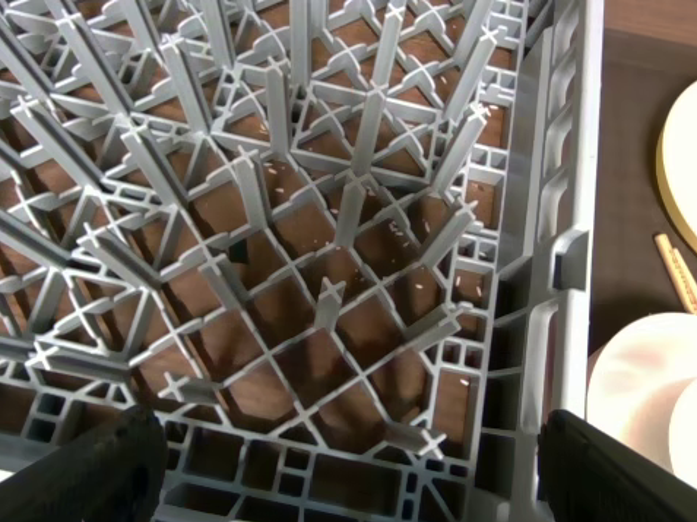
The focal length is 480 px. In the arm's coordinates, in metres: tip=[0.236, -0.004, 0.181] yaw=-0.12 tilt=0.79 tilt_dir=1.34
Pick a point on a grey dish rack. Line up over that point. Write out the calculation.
Grey dish rack: pixel (183, 65)
Going straight down, the gripper lands at: (315, 426)
Gap right in the picture ≈ -0.078 m
Gap up in the picture ≈ 0.181 m
Picture right, in the arm's axes = (cos(yaw), sin(yaw)) = (cos(-0.12), sin(-0.12)) = (0.993, -0.120)
Picture up, in the arm's axes = (-sin(yaw), cos(yaw)) = (0.120, 0.993)
Move = gap right × picture right + gap up × picture up = -0.078 × (0.993, -0.120) + 0.181 × (0.120, 0.993) = (-0.056, 0.189) m
Goal = tip + move = (0.236, -0.004) + (-0.056, 0.189) = (0.180, 0.185) m
Length of the move = √((-0.056)² + 0.189²) = 0.197 m
Lined up before the move (within 0.02 m)? 0.197 ≥ 0.02, so no
